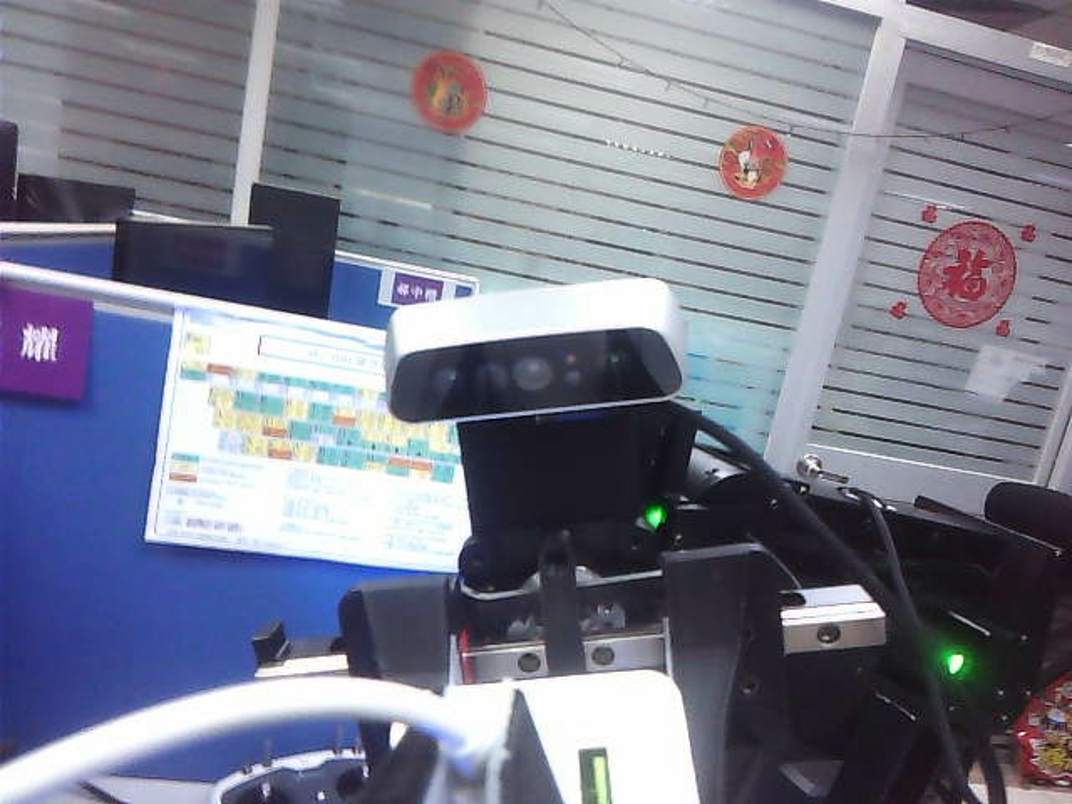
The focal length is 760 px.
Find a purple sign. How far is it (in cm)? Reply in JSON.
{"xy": [46, 330], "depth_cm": 55.4}
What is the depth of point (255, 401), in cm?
60.0
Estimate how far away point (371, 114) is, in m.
1.47
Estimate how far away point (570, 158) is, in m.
1.53
